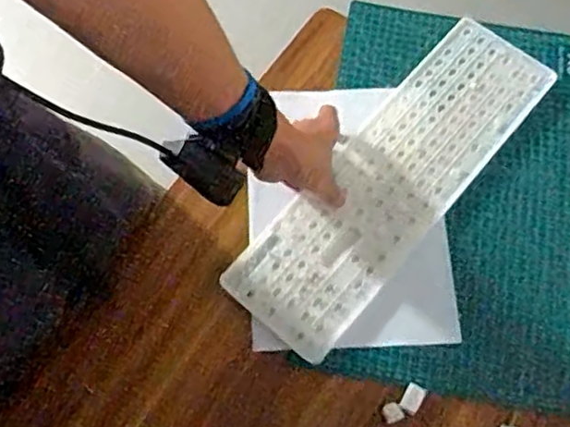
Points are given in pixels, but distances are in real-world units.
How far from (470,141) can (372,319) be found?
0.231m

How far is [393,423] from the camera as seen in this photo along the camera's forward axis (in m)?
0.632

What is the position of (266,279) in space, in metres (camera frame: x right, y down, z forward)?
(-0.019, 0.068, 0.671)

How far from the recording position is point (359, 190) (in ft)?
2.329

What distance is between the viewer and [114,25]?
0.452 meters

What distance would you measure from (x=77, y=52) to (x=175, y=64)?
0.073 metres

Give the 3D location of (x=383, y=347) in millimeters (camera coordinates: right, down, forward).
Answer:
(100, 134, 658)

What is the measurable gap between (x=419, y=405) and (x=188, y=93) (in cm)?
37.5

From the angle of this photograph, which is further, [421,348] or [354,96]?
[354,96]

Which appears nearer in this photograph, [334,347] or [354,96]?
[334,347]

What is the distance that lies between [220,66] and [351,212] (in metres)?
0.275

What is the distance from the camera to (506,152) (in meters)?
0.743

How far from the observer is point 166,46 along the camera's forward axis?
467 mm

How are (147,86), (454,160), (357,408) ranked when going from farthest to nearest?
(454,160), (357,408), (147,86)

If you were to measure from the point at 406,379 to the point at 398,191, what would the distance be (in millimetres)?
197

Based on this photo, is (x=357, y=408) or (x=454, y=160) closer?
(x=357, y=408)

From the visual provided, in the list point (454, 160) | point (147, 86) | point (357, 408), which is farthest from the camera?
point (454, 160)

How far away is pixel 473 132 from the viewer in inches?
28.89

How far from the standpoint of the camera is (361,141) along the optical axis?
735mm

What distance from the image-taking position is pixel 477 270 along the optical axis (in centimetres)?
70.2

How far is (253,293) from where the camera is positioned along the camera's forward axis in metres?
0.665

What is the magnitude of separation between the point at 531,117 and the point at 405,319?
290 mm

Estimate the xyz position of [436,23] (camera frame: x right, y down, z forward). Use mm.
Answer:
(186, -233, 800)
